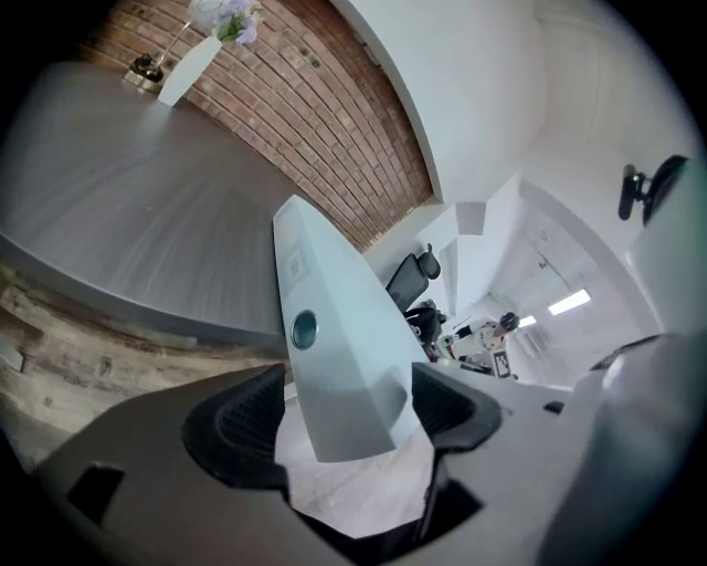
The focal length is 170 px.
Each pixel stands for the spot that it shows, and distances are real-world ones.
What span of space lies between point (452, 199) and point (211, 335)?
4.667ft

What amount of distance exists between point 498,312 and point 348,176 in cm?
608.9

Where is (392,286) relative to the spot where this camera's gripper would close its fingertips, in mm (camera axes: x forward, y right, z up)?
(1016, 259, 26)

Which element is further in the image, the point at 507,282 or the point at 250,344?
the point at 507,282

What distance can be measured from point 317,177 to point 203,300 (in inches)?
34.59

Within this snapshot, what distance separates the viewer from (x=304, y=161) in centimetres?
68.5

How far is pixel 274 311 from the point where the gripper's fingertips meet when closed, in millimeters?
92

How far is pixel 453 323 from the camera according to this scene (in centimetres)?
463.1

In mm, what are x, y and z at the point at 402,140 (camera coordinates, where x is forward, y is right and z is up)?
(765, 280, 815)

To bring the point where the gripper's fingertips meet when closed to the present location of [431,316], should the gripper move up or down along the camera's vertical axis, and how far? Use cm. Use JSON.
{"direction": "down", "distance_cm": 15.6}

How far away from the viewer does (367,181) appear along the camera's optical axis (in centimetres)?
89.2

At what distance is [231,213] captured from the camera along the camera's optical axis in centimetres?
18.1

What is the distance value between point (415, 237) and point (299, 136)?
93.7cm

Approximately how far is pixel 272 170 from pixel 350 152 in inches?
16.53

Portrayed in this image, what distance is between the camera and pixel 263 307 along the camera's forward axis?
0.137 metres

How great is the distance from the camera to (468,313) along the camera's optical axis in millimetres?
4511

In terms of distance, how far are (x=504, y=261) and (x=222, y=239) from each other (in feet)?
15.364

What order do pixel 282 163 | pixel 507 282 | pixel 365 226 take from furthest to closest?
1. pixel 507 282
2. pixel 365 226
3. pixel 282 163

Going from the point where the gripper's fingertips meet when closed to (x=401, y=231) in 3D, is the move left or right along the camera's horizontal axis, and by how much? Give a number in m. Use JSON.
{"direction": "right", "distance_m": 0.352}

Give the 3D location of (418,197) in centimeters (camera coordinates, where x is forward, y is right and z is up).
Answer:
(112.0, 48.0, 64.0)

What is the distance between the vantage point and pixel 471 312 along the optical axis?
4535 millimetres

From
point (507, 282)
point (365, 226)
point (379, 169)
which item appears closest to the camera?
point (379, 169)

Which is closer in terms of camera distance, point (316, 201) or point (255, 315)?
point (255, 315)

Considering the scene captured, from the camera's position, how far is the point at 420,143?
0.742m

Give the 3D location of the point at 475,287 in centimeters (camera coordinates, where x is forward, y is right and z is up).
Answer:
(336.4, 282.1, -11.7)

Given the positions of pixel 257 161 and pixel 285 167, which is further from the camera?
pixel 285 167

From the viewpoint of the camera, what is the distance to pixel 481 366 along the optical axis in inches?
9.23
